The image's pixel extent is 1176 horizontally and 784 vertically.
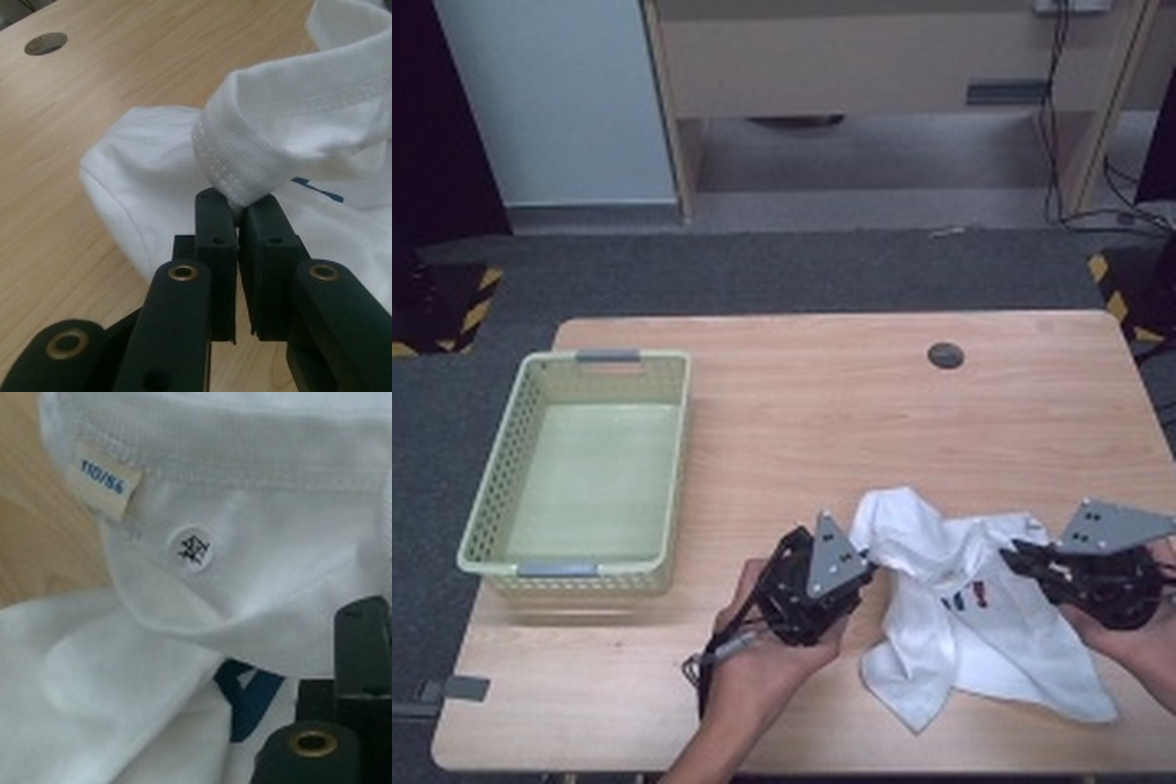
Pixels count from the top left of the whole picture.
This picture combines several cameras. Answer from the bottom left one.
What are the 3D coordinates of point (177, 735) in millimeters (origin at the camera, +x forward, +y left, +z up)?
(196, 5, -47)

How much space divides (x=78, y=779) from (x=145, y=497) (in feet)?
0.324

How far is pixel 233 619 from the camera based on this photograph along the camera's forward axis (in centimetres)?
14.9

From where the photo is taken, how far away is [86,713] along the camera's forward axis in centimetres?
20.3

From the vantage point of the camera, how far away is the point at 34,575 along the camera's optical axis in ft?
0.851

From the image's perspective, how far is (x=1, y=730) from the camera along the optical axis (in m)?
0.207

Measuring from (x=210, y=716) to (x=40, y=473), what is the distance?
0.502ft

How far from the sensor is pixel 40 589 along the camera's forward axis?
0.255 m

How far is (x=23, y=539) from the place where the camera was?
272 millimetres

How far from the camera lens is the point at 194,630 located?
0.153m

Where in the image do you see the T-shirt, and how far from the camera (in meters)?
(42,691), 0.212 meters

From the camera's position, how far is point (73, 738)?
7.89 inches

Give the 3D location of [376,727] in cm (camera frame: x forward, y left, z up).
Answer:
(7.3, -2.3, -1.8)

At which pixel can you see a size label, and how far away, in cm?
(103,478), 13.6 cm
